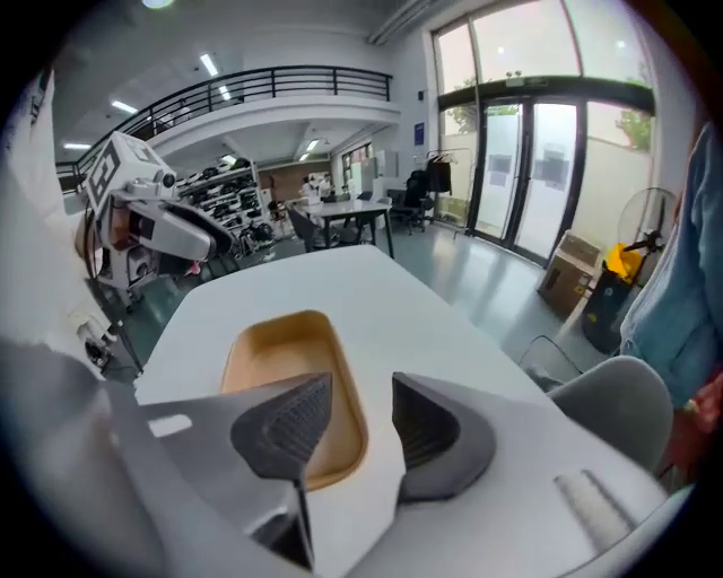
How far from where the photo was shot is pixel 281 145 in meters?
3.986

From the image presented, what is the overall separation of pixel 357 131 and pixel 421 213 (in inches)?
140.34

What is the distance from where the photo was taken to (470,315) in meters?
1.335

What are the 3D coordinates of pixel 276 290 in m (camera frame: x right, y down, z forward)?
(-0.192, 0.005, 0.365)

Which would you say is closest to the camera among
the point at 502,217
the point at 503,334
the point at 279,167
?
the point at 503,334

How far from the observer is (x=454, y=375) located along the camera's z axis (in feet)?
0.607

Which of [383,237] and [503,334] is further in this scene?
[383,237]

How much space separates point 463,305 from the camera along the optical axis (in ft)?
4.756

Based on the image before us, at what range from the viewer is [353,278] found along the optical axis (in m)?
0.385

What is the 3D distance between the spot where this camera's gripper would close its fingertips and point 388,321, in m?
0.175

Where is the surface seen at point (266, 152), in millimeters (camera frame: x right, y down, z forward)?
(-2967, -4255, 4096)

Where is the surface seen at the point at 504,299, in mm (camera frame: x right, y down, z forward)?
(1469, 117, 1437)

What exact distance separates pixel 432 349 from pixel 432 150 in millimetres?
3998

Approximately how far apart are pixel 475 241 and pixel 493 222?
0.458 metres

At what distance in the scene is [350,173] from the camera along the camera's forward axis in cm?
485.1

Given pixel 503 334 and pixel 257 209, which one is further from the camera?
pixel 257 209

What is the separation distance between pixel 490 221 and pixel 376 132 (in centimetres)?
389.4

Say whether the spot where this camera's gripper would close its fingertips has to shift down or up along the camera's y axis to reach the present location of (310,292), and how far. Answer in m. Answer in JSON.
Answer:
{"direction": "up", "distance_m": 0.043}

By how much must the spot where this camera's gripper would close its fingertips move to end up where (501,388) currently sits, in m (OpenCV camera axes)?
(0.181, 0.072, 0.050)

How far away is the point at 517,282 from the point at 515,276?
178mm

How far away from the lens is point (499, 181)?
2030mm

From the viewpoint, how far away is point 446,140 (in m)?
2.522

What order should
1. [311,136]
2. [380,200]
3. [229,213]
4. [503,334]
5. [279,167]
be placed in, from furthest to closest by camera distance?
[279,167] > [311,136] > [229,213] > [380,200] > [503,334]

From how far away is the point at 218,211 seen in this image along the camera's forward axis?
8.890 ft

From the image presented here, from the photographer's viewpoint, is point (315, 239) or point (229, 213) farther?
point (229, 213)

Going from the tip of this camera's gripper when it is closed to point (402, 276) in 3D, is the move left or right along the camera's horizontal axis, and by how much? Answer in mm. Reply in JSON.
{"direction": "right", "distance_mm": 103}

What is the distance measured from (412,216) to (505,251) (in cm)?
182.7
